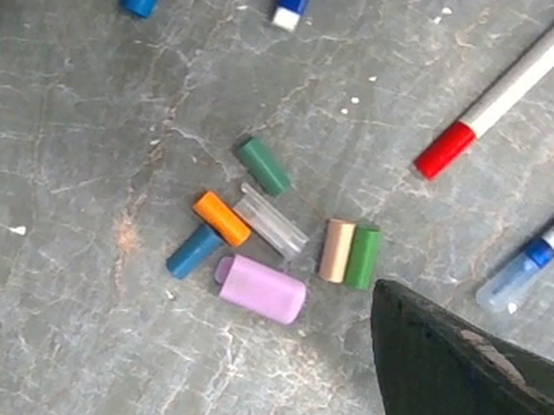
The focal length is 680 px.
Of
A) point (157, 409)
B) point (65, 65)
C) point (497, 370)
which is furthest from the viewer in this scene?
point (157, 409)

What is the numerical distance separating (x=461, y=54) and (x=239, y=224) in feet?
0.45

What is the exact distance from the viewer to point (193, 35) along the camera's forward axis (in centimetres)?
34.0

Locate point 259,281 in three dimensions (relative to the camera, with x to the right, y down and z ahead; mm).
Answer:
(-10, 36, 338)

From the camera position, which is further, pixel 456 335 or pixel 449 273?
pixel 449 273

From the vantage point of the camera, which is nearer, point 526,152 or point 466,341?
point 466,341

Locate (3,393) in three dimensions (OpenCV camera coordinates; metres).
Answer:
(-0.149, 0.102, 0.354)

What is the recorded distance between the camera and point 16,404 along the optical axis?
0.35 metres

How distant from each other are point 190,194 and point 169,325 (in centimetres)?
7.0

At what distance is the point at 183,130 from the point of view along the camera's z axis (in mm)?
345

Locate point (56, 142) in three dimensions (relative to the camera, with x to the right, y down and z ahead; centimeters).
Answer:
(-11.5, -3.4, 34.1)

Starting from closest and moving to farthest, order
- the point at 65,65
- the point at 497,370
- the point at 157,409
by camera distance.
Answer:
1. the point at 497,370
2. the point at 65,65
3. the point at 157,409

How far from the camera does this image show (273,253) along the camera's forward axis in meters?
0.35

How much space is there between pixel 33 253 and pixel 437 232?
0.21 m

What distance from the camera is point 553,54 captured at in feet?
1.13

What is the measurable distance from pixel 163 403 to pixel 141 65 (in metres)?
0.18

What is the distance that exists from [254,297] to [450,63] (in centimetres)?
15.0

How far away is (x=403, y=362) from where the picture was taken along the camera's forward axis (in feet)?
0.43

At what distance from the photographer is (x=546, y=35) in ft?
1.14

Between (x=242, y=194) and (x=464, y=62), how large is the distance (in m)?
0.13

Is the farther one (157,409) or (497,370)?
(157,409)

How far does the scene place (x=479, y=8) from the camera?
349 mm

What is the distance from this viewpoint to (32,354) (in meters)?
0.35
